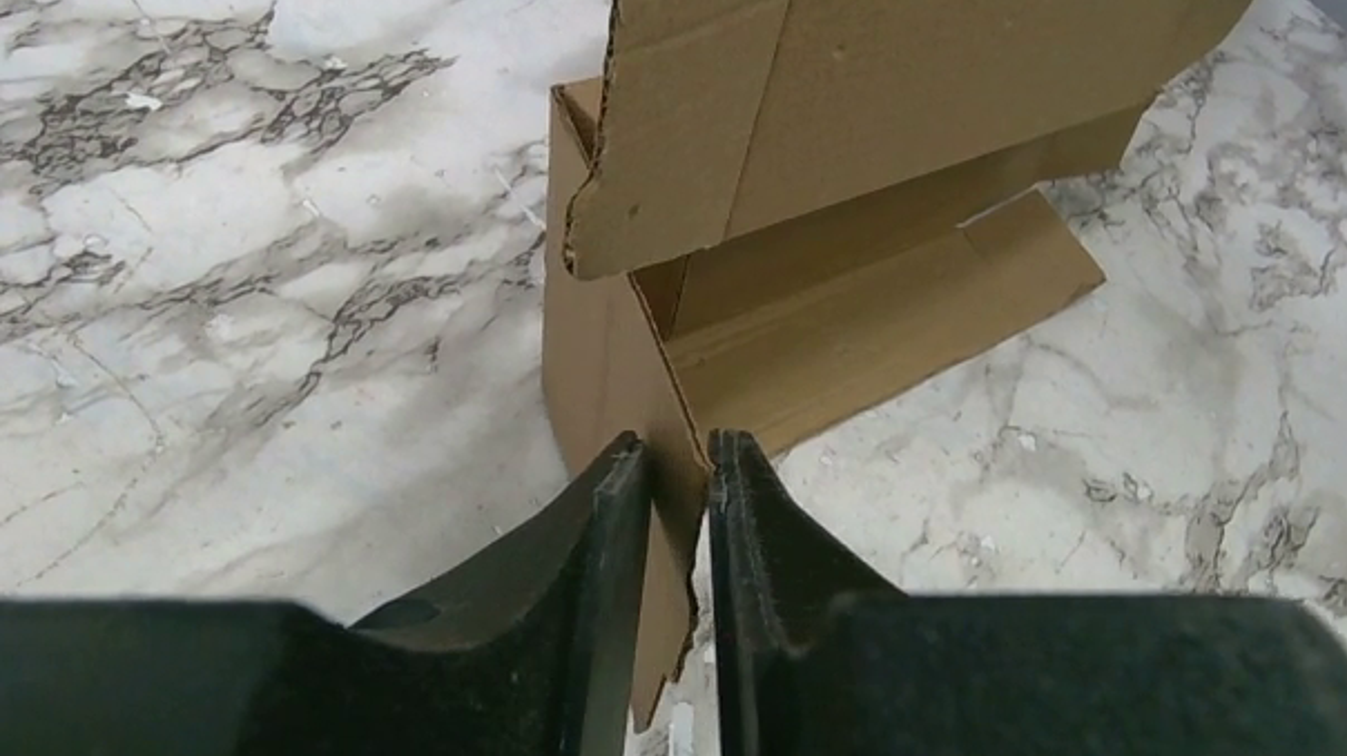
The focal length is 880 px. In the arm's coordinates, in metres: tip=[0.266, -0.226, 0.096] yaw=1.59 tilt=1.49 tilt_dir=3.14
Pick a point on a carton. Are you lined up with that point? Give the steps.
Carton: pixel (899, 12)
Spot straight below the gripper: (582, 606)
Gap right in the picture ~ 0.021 m
Gap up in the picture ~ 0.058 m
Picture right, in the arm's axes = (cos(yaw), sin(yaw)) = (cos(1.59), sin(1.59)) = (-0.019, 1.000)
Picture up, in the arm's axes = (-sin(yaw), cos(yaw)) = (-1.000, -0.019)
Move = gap right * picture right + gap up * picture up = 0.021 * (-0.019, 1.000) + 0.058 * (-1.000, -0.019) = (-0.058, 0.020) m
Target = tip + move = (0.266, -0.226) + (-0.058, 0.020) = (0.208, -0.206) m
Length of the move = sqrt((-0.058)**2 + 0.020**2) = 0.061 m
Lined up (within 0.02 m)? 0.061 >= 0.02, so no
